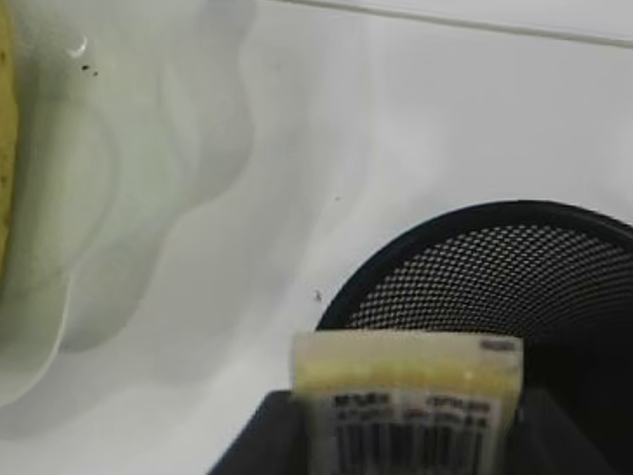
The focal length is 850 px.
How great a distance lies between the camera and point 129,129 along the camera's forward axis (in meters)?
0.341

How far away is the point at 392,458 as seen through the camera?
118mm

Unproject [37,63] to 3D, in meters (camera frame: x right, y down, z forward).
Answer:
(-0.113, -0.071, 0.368)

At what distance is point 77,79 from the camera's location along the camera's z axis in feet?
1.186

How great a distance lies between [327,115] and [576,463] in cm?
24.0

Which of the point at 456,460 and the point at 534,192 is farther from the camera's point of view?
the point at 534,192

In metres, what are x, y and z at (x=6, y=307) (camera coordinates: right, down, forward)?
(-0.112, 0.025, 0.327)

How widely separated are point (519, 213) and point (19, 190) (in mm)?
238

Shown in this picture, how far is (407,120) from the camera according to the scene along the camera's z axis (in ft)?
1.006

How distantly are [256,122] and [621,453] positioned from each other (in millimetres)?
180

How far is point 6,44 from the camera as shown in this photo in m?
0.350

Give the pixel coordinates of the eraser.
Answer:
(407,420)

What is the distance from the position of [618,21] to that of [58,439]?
0.241 meters

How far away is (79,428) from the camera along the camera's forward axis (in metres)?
0.302

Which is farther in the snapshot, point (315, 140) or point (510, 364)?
point (315, 140)

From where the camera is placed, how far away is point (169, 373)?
0.299m

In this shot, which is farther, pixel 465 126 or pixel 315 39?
pixel 315 39

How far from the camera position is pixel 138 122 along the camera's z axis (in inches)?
13.41

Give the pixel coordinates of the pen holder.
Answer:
[618,355]
